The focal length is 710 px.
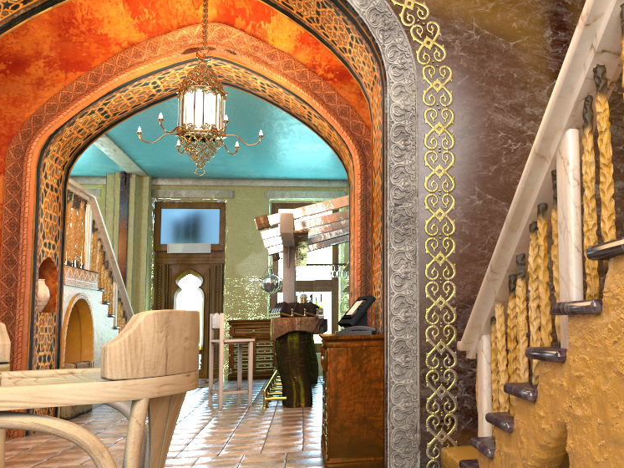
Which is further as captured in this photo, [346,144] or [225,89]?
[225,89]

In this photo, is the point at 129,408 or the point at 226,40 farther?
the point at 226,40

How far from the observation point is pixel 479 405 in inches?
169

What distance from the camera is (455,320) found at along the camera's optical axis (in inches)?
212

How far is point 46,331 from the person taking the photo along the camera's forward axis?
9098mm

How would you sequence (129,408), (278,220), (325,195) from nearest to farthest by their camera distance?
(129,408) < (278,220) < (325,195)

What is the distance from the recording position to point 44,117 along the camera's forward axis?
8.79 metres

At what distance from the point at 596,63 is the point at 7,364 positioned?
2474 mm

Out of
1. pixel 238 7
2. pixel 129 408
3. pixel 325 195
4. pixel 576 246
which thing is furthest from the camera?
pixel 325 195

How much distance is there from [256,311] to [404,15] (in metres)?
11.3

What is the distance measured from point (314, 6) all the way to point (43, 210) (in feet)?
14.7

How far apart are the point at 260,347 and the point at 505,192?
427 inches

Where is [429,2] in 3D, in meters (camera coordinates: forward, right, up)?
(5.70, 0.91, 1.86)

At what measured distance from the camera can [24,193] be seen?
8.62 meters

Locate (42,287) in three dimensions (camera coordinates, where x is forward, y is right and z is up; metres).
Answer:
(9.06, -3.08, -0.63)

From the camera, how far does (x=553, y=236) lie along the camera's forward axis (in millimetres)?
3038

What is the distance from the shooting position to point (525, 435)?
126 inches

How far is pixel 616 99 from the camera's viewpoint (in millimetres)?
5623

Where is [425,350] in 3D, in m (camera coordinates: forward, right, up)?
(5.35, 0.87, -0.89)

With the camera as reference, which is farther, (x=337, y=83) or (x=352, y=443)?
(x=337, y=83)

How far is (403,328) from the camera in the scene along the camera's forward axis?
17.3 ft

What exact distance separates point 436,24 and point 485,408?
10.2 ft

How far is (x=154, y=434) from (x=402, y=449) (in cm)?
359
